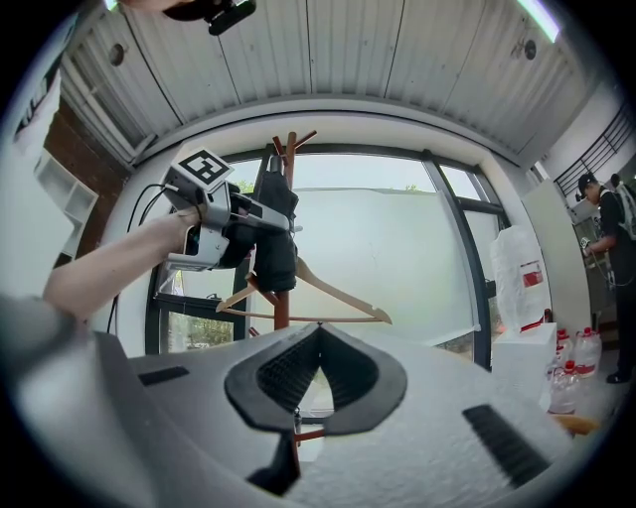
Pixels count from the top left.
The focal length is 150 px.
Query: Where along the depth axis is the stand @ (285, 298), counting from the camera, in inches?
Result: The z-distance from the camera to the stand @ (285, 298) is 11.7 inches.
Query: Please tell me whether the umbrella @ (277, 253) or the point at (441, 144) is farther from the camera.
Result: Between the umbrella @ (277, 253) and the point at (441, 144), the one lying at greater depth is the point at (441, 144).
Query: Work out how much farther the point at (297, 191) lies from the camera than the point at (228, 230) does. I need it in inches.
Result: Along the viewing axis, the point at (297, 191) lies beyond the point at (228, 230) by 38.9 inches.
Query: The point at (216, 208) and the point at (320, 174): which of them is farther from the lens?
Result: Of the point at (216, 208) and the point at (320, 174), the more remote from the camera is the point at (320, 174).
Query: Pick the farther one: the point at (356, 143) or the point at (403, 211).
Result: From the camera's viewpoint, the farther of the point at (356, 143) and the point at (403, 211) is the point at (356, 143).
